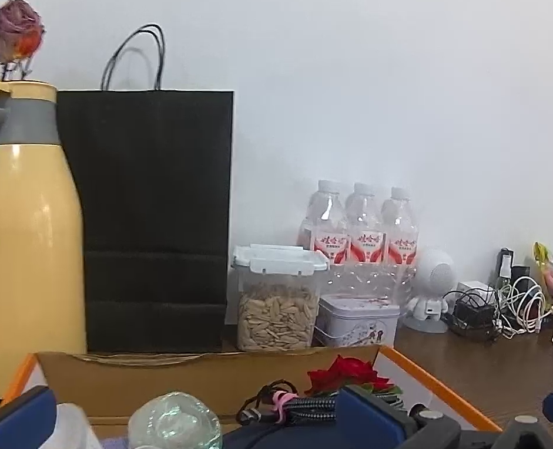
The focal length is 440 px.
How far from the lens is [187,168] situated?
1.705 feet

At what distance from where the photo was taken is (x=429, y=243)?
75.7 cm

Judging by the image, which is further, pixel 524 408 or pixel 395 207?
pixel 395 207

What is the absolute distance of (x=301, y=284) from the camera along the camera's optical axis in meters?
0.549

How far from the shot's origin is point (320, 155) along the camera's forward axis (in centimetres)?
68.4

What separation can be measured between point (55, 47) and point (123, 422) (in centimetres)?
53.2

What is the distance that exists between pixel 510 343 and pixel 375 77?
0.496 metres

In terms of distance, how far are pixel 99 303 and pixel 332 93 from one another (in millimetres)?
470

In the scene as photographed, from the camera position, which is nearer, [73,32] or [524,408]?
[524,408]

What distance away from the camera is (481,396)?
0.465 m

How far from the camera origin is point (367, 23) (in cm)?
68.3

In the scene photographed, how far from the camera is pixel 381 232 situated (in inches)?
26.83

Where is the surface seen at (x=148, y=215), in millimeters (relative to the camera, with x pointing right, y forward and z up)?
(-153, 517, 12)

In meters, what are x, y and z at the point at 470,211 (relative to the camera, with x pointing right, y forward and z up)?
(0.369, 0.775, 0.033)

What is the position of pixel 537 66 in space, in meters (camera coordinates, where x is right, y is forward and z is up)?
(0.580, 0.792, 0.356)

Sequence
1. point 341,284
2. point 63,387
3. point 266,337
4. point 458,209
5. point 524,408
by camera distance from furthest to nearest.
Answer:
point 458,209, point 341,284, point 266,337, point 524,408, point 63,387

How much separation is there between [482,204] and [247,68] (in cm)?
49.6

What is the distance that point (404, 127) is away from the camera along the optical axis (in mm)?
719

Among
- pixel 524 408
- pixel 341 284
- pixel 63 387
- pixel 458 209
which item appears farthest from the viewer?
pixel 458 209

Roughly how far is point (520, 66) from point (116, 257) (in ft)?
2.811

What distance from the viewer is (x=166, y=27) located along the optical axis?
1.968 ft

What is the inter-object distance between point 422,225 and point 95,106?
55.9cm
